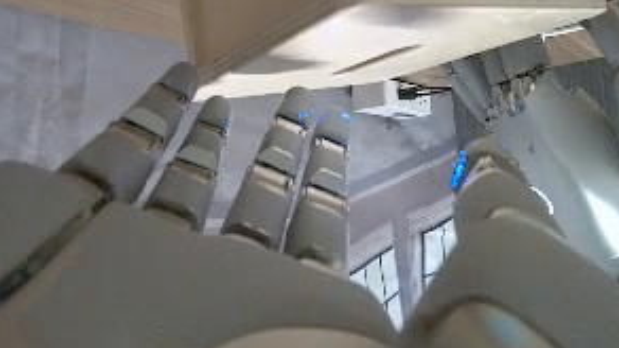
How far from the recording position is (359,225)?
827 mm

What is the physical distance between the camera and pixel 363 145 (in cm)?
85.0

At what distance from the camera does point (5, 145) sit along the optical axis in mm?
425

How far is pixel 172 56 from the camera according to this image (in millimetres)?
563

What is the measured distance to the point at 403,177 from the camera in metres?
0.936

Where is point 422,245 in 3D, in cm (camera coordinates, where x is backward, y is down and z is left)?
(-96.4, 12.4, -21.8)

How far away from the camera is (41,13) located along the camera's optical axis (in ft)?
1.479

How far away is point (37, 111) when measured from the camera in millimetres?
447

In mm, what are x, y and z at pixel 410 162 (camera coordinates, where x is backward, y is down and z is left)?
(-954, -26, -195)

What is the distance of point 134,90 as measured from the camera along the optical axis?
1.716ft

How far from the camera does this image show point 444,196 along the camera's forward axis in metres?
1.035

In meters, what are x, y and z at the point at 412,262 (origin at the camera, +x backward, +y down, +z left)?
(-0.936, 0.150, -0.191)
